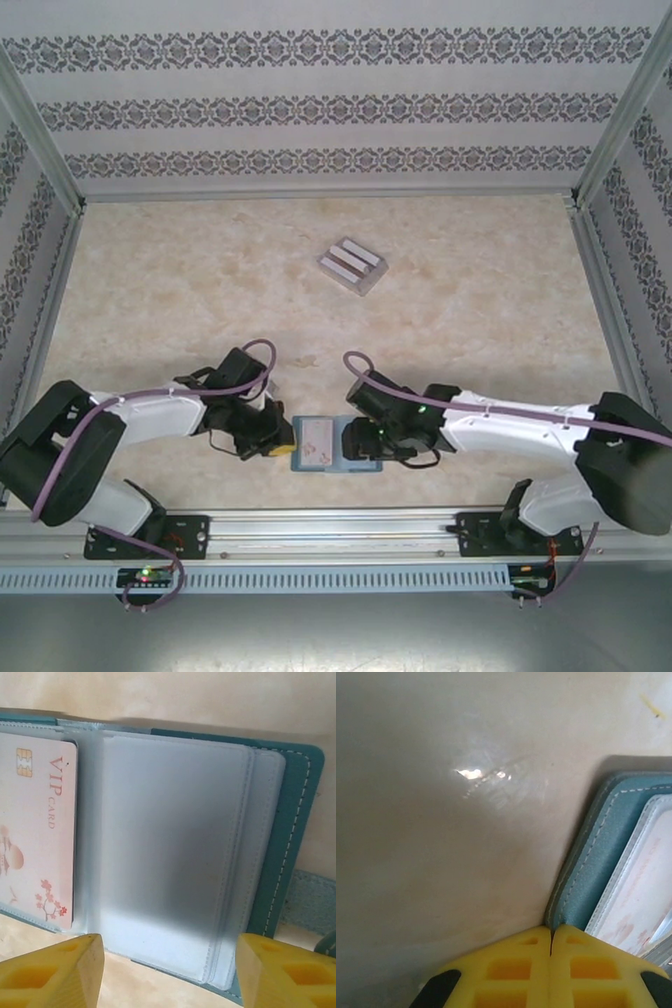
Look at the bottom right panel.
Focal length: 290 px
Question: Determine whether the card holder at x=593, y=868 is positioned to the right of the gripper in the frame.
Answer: yes

